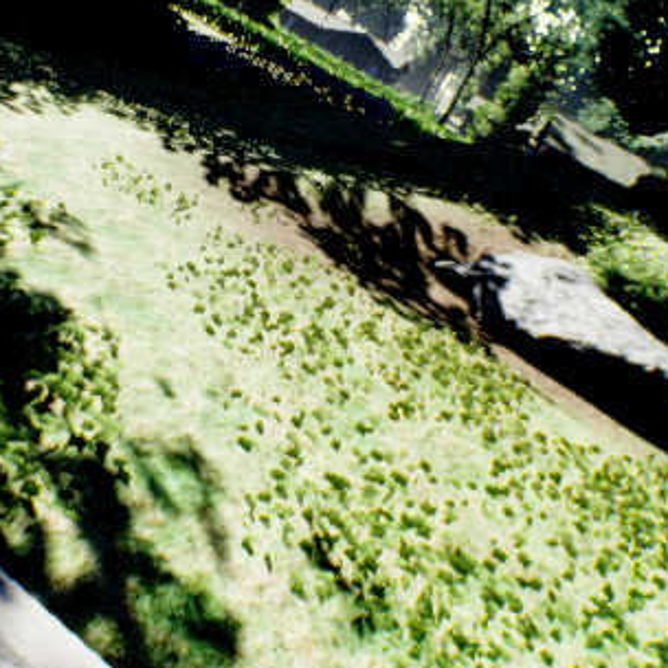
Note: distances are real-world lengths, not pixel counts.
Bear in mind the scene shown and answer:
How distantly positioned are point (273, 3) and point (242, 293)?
216 feet

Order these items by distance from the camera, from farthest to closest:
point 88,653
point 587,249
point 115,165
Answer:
1. point 587,249
2. point 115,165
3. point 88,653

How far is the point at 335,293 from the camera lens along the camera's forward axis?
909 cm

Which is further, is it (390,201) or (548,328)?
(390,201)

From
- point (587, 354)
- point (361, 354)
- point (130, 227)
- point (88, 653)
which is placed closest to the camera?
point (88, 653)

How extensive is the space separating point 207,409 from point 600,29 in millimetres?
39431

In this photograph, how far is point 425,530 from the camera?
18.4ft

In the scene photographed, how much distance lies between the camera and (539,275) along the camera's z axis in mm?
12480

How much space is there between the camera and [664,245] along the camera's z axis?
16569 millimetres

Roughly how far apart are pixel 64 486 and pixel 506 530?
3.91m

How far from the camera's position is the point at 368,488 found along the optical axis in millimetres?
5615

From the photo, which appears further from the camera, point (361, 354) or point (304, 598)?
point (361, 354)

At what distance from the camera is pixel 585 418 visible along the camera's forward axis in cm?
1048

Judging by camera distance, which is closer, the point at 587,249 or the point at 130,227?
the point at 130,227

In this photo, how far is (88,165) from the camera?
27.1 feet

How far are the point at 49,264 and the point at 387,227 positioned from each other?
7873 mm

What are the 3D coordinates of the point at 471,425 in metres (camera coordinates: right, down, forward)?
(1.39, 0.87, 7.97)

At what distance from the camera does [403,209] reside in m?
13.2

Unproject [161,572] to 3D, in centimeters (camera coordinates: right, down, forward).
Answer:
(-90, 117, 379)

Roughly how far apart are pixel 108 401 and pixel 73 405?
0.32 metres

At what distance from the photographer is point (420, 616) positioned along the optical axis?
480cm

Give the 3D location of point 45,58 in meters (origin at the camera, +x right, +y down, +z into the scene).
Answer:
(-6.87, -6.52, 15.16)

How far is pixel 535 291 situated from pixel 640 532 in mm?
4826
